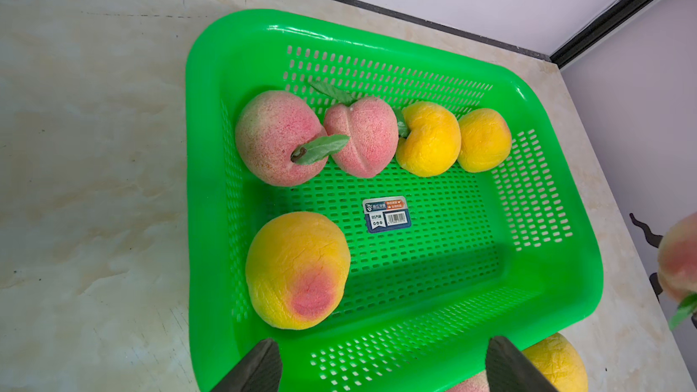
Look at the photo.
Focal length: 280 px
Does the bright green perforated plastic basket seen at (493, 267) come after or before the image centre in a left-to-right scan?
after
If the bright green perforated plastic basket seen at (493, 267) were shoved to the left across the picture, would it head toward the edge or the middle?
the middle
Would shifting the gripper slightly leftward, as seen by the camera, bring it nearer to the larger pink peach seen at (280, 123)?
yes
